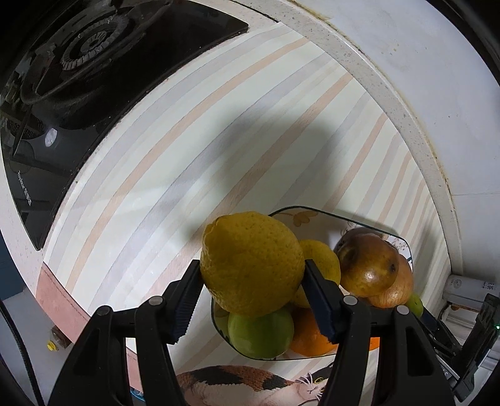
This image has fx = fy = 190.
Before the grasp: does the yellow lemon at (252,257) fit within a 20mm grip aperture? No
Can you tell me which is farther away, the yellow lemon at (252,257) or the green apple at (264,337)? green apple
